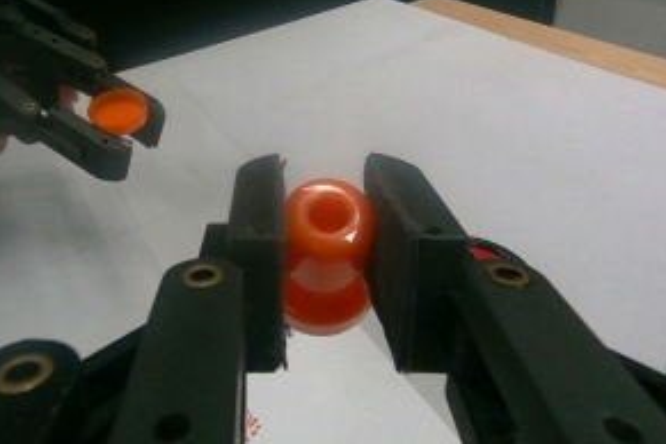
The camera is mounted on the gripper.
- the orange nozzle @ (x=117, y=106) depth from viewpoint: 22.6 cm
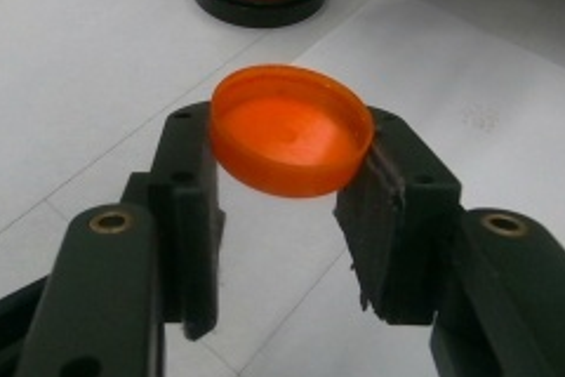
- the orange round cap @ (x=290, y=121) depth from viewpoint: 10.8 cm
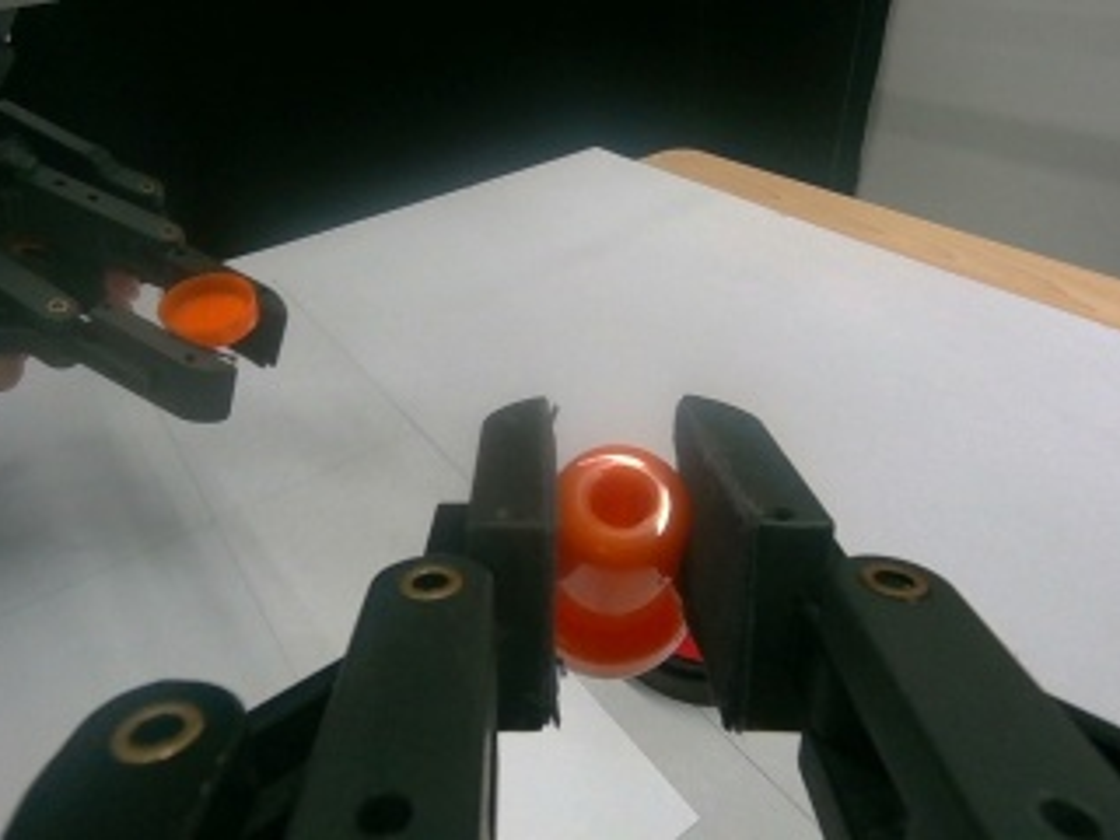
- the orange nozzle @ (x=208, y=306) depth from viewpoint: 21.6 cm
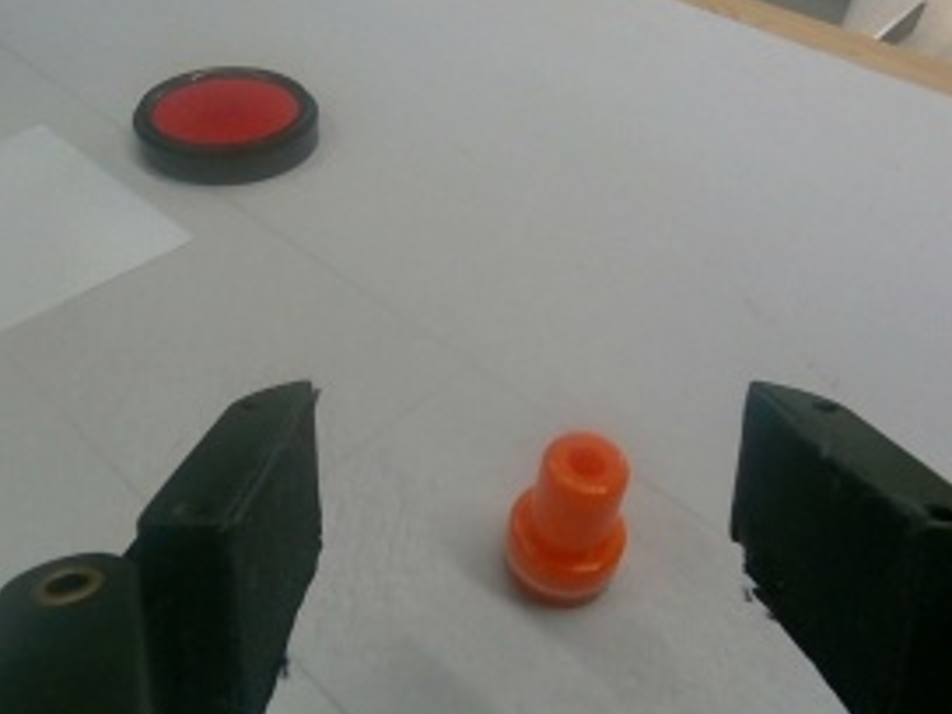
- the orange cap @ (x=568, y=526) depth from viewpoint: 15.6 cm
